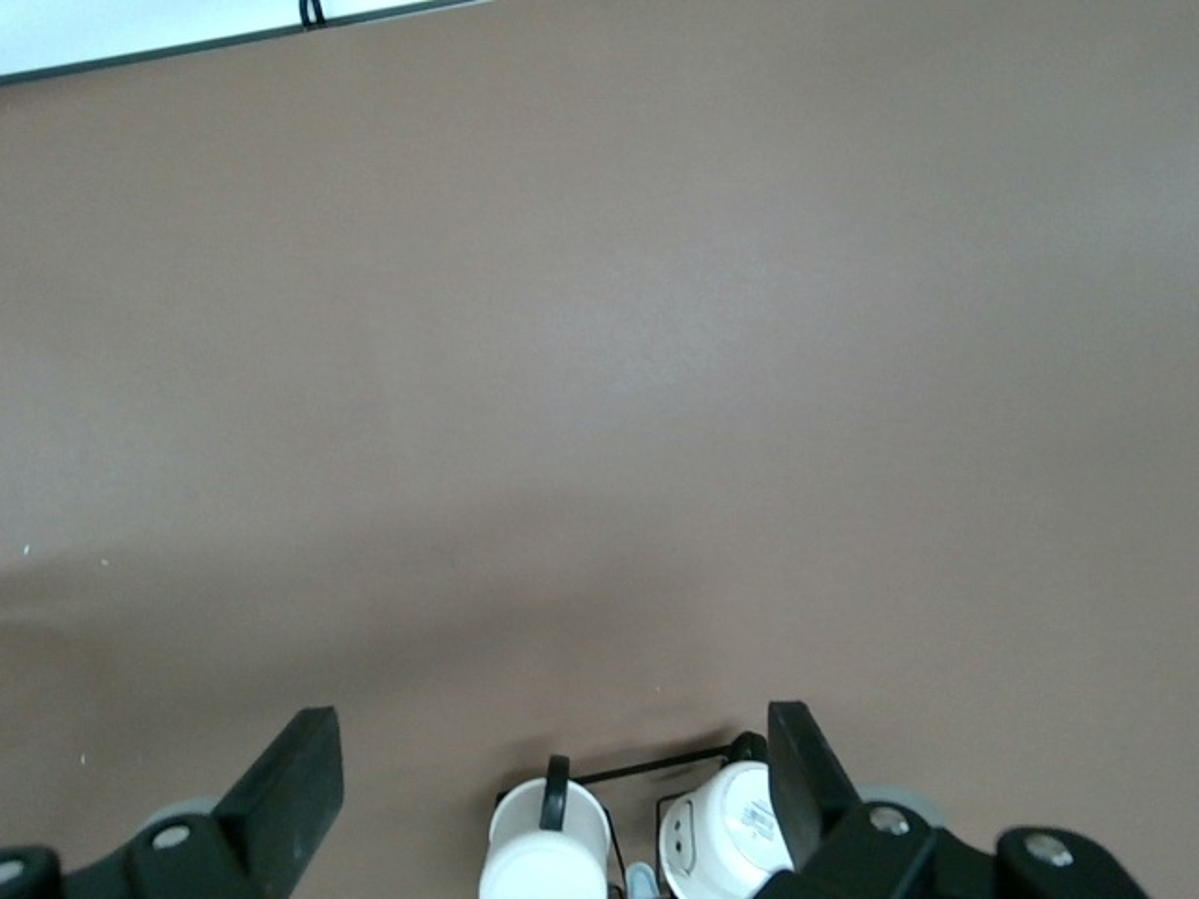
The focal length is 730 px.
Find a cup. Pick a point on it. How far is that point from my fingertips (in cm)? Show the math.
Where the fingertips would meet: at (556, 716), depth ≈ 16.4 cm
Cup: at (551, 834), depth ≈ 50.2 cm
Forward = object depth - fingertip depth = 50.2 - 16.4 = 33.8 cm
Right of the fingertips ≈ -2.6 cm
Down from the fingertips ≈ 20.6 cm
Total distance = √(forward² + right² + down²) = √(33.8² + (-2.6)² + 20.6²) = 39.7 cm
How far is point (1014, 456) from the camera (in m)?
0.619
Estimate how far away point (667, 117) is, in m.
0.585
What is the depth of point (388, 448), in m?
0.600
